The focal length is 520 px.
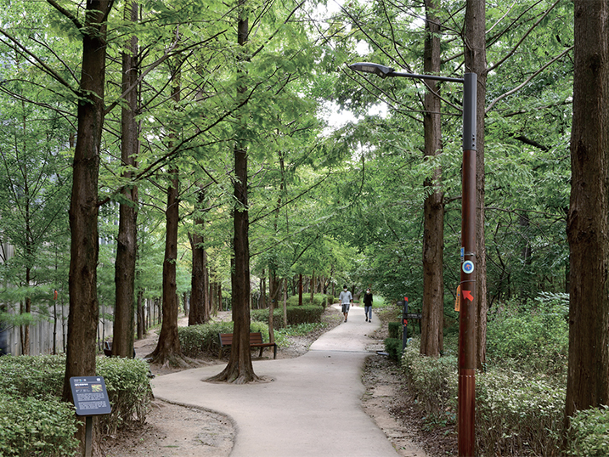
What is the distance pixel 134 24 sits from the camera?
6202 mm

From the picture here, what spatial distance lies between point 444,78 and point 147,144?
9.33 m

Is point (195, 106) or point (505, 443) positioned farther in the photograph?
point (195, 106)

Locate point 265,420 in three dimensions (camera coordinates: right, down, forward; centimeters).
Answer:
(-64, 315, 855)

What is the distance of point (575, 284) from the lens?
478 centimetres

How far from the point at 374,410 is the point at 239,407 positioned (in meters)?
2.51

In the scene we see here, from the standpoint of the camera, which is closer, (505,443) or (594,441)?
(594,441)

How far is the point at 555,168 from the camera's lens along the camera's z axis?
11603 mm

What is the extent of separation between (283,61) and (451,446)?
18.3 feet

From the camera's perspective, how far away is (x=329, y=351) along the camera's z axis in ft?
64.3

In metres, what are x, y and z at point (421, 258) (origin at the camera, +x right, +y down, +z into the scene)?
(3.40, 0.87, 15.02)

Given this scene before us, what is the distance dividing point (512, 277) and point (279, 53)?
10.8m

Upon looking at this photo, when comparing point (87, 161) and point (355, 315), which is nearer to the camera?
point (87, 161)

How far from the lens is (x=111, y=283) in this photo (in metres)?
16.9

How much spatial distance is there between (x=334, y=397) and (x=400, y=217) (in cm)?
662

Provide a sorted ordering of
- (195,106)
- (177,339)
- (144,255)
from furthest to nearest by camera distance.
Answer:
(144,255)
(177,339)
(195,106)

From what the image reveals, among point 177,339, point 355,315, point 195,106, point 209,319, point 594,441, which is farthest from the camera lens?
point 355,315

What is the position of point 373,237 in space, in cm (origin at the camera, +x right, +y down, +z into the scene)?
(205, 27, 1545)

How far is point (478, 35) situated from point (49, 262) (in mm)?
12005

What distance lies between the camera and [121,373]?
7100mm

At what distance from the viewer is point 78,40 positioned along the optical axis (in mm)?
6459

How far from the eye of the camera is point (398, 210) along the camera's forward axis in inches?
556

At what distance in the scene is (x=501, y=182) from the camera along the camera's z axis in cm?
898
